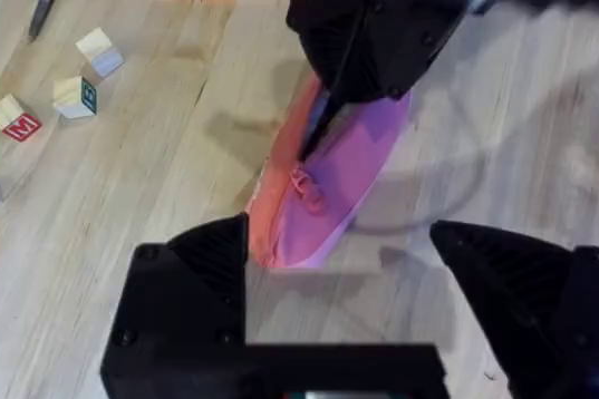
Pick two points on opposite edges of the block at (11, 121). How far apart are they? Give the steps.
Actual size ≈ 3.0 cm
Opposite edges: (2, 131), (23, 110)
Size in the image = √((23 - 2)² + (131 - 110)²) = 30 px
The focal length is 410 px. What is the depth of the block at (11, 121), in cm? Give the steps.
Distance = focal length × actual size / size in the image = 410 × 3.0 / 30 = 41.0 cm
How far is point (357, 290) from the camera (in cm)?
34.3
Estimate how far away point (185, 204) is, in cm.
38.4
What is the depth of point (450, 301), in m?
0.33
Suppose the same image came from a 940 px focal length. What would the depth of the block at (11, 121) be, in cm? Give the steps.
Distance = focal length × actual size / size in the image = 940 × 3.0 / 30 = 94.0 cm
